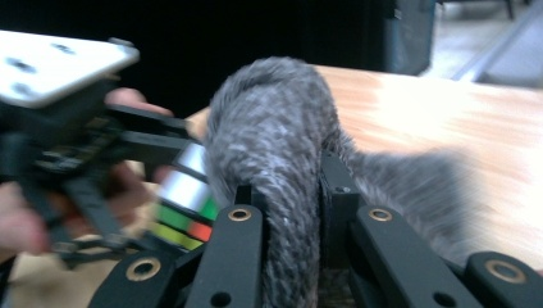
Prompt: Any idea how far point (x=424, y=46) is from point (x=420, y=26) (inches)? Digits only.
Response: 5.5

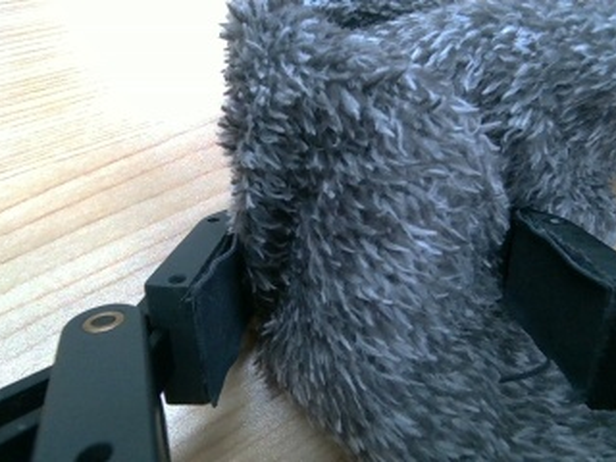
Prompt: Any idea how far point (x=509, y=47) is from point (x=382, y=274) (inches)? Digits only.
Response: 2.1

